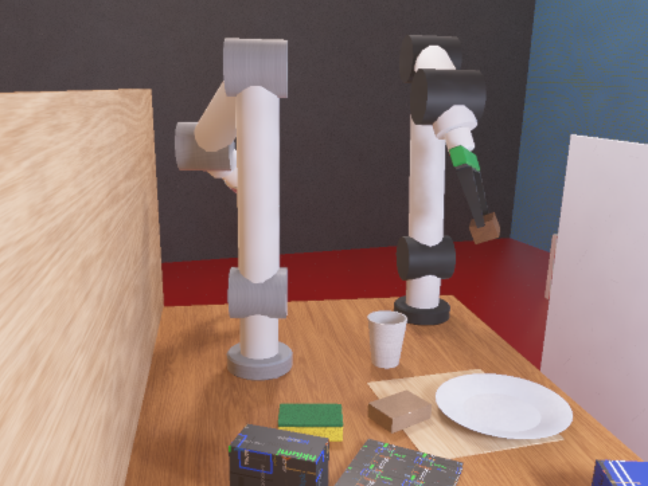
Estimate, in the real 3D scene, the distance from the sponge at (312, 419) to the block at (487, 230). (Unit: cm)
48
What's the camera depth reading for the block at (487, 230)? (Unit: cm)
115
Depth to the sponge at (312, 419), please. (Unit: cm)
99
which is nearer, the cup at (386, 337) or point (49, 424)
point (49, 424)
How much distance lies between the cup at (386, 337) and point (49, 424), point to point? (Unit: cm)
81
Point (424, 333) — depth? (Unit: cm)
144
What's the distance to point (348, 458) from the camera position? (Unit: cm)
94
Point (406, 403) — depth? (Unit: cm)
105
